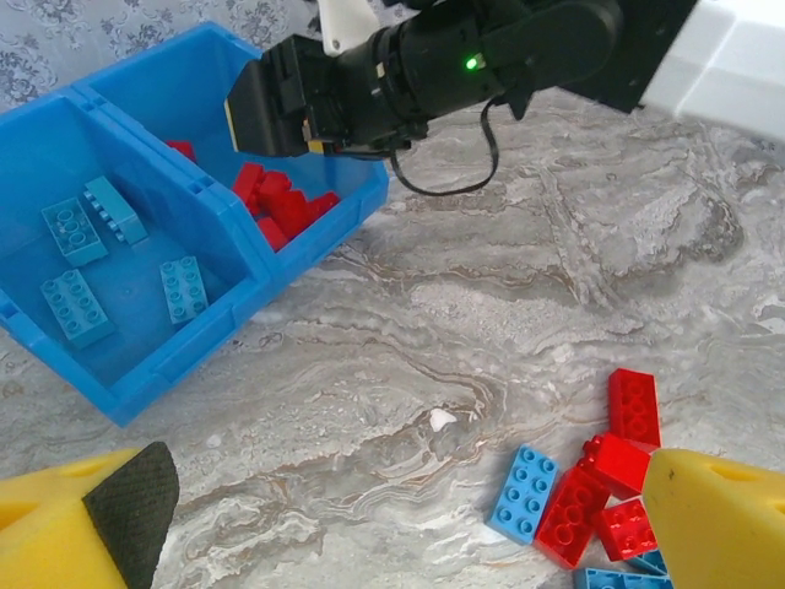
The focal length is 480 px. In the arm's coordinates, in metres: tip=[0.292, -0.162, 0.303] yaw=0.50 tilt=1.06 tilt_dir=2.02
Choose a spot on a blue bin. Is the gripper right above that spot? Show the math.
Blue bin: pixel (173, 361)
Spot straight below the gripper: (369, 584)
Error right in the image ≈ -0.150 m
Error up in the image ≈ 0.134 m
Image right, in the arm's axes = (cos(yaw), sin(yaw)) = (cos(0.50), sin(0.50)) = (0.878, 0.479)
Image up, in the arm's axes = (-sin(yaw), cos(yaw)) = (-0.479, 0.878)
Move = error right · image right + error up · image up = -0.150 · (0.878, 0.479) + 0.134 · (-0.479, 0.878) = (-0.196, 0.046) m
New position = tip + move = (0.292, -0.162) + (-0.196, 0.046) = (0.096, -0.116) m
Length of the move = √((-0.196)² + 0.046²) = 0.201 m
Lined up (within 0.02 m)? 0.201 ≥ 0.02, so no
